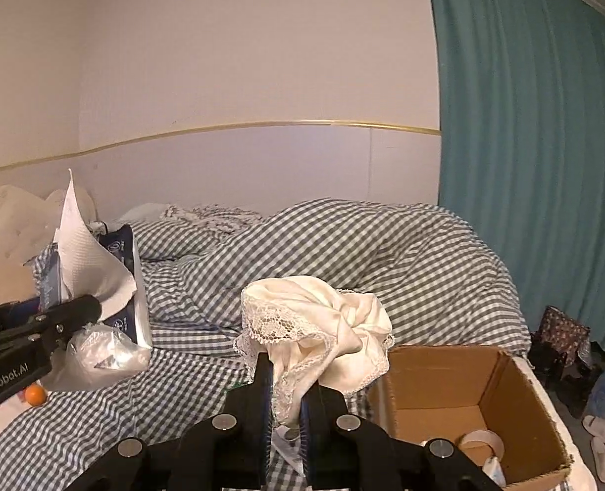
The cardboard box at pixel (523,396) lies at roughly 32.2 cm from the camera.
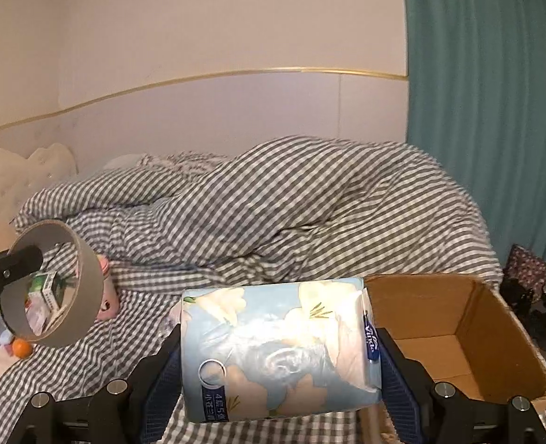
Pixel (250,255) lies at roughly 62.6 cm from the camera.
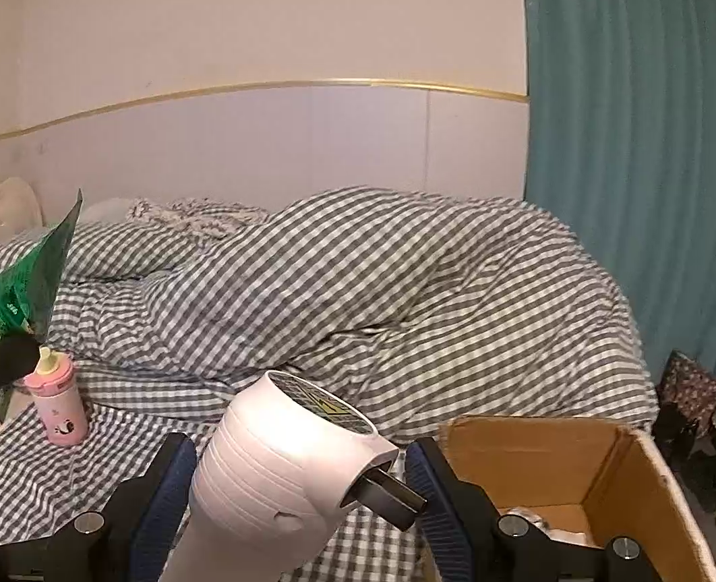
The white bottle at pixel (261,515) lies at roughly 8.1 cm from the camera.
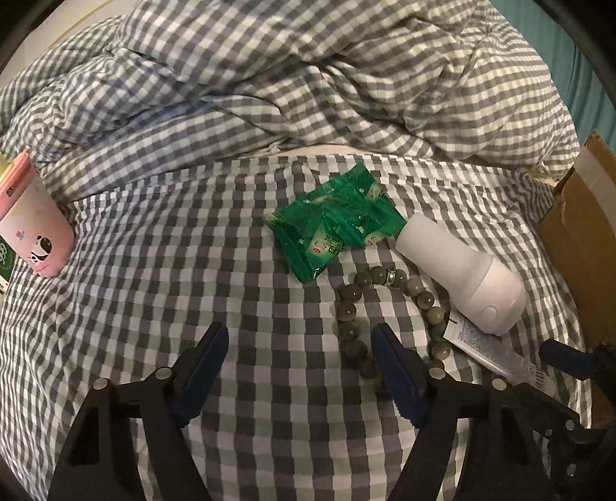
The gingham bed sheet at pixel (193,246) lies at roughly 16.1 cm from the camera.
